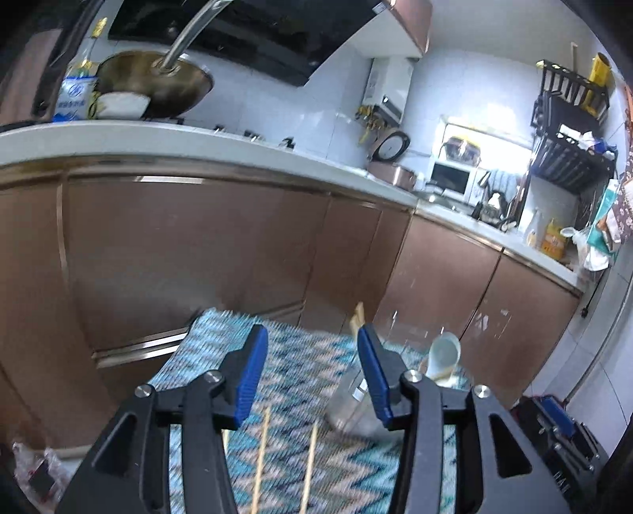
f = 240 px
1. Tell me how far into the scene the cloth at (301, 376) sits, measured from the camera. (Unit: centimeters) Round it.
Looks like 37 cm.
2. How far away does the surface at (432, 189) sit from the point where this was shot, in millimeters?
Roughly 1058 mm from the viewpoint.
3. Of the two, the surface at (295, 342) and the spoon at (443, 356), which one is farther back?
I think the surface at (295, 342).
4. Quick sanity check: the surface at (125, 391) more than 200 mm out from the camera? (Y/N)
Y
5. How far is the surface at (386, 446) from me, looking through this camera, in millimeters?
The camera is 266 mm from the surface at (386, 446).
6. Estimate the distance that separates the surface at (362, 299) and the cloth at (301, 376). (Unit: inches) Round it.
It's about 27 in.
